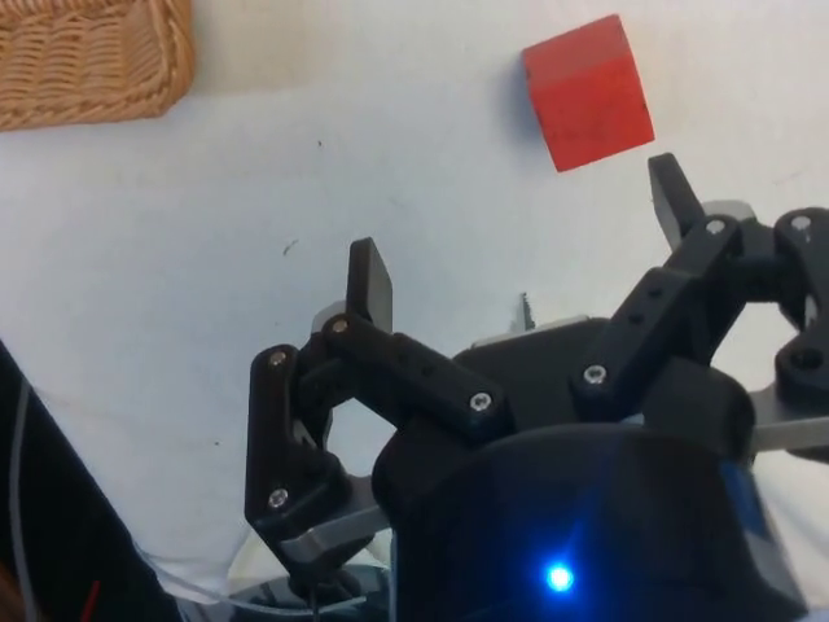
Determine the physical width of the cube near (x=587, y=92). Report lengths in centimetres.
Approximately 4.9 centimetres
